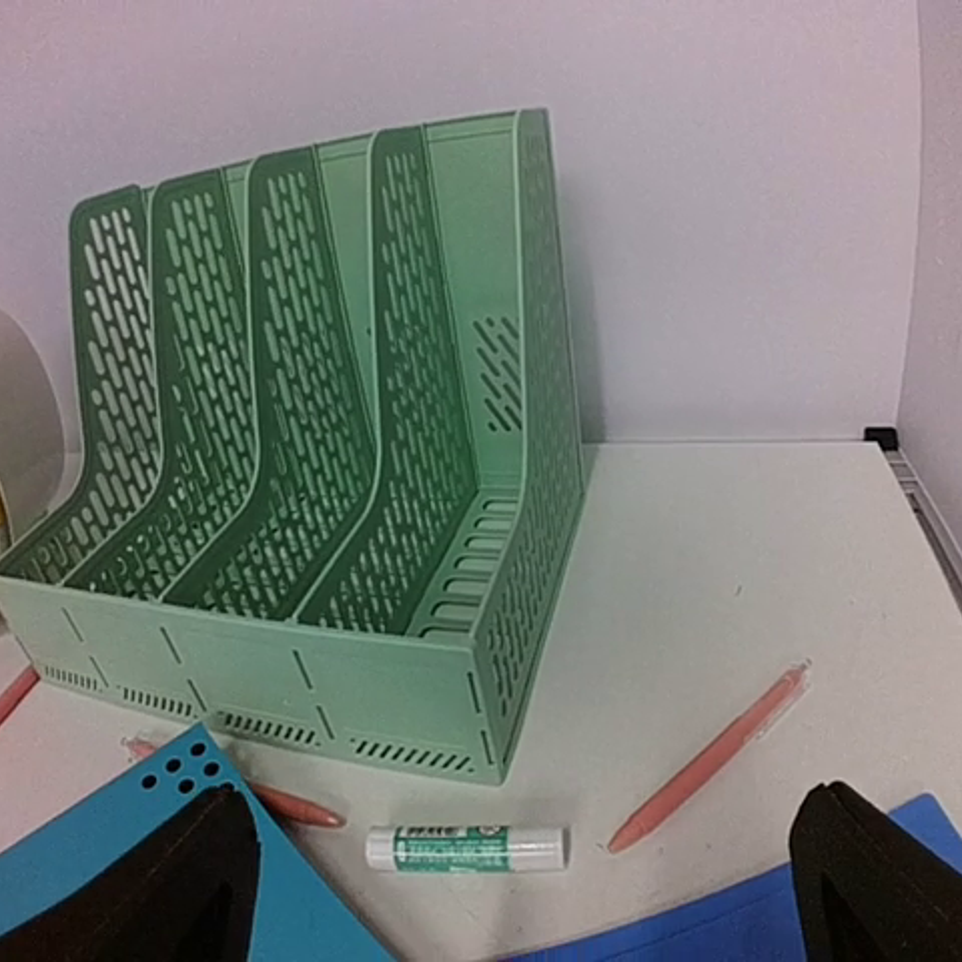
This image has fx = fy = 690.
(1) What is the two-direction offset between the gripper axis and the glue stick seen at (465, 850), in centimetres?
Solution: Move 2.4 centimetres to the left and 15.6 centimetres down.
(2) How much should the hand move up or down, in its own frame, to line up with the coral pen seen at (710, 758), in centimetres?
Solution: The gripper's vertical error to the coral pen seen at (710, 758), expressed in its own frame, is 15.6 centimetres down.
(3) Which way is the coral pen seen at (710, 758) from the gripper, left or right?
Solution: Pretty sure it's right.
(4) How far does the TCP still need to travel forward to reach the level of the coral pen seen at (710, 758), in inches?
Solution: About 5.7 inches along the axis.
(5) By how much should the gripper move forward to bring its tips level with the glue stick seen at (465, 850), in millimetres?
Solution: I'd say 98 millimetres.
